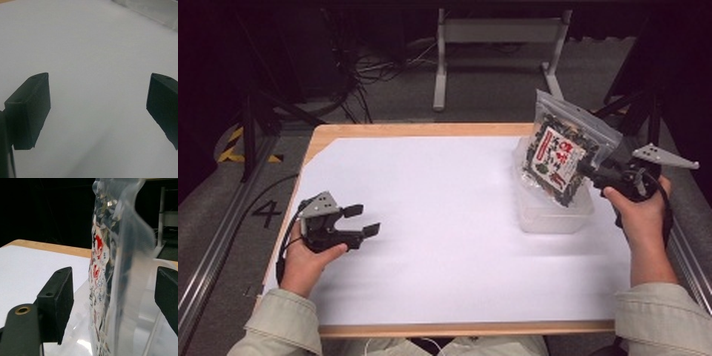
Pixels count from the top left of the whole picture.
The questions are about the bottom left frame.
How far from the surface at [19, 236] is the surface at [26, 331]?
about 156.0 cm

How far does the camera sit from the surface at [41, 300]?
about 6.9 cm

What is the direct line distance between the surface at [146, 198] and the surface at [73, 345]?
about 173.6 cm

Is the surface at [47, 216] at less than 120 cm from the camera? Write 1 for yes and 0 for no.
0

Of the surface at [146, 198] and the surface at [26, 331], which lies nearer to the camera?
the surface at [26, 331]

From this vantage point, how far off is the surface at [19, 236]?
about 147.1 cm

